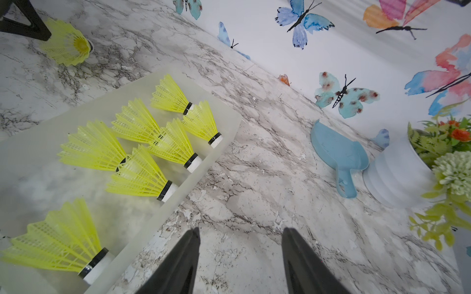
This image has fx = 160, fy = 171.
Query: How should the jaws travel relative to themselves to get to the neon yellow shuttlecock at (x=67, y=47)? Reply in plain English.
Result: The three-part move needed to put the fingertips on the neon yellow shuttlecock at (x=67, y=47) is 0.268 m to the left, 0.102 m up and 0.231 m forward.
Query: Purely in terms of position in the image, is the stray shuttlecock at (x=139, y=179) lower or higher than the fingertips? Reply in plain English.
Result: The stray shuttlecock at (x=139, y=179) is higher in the image.
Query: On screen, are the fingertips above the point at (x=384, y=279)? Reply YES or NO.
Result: YES.
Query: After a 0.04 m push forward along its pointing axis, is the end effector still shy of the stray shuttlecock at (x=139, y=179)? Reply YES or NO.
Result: YES.
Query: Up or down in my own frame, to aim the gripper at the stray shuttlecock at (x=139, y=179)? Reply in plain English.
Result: In the end effector's frame, the vertical direction toward the stray shuttlecock at (x=139, y=179) is down.
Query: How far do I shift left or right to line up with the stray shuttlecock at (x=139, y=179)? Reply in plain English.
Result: Laterally, the stray shuttlecock at (x=139, y=179) lies away from the gripper tips by 0.113 m to the left.
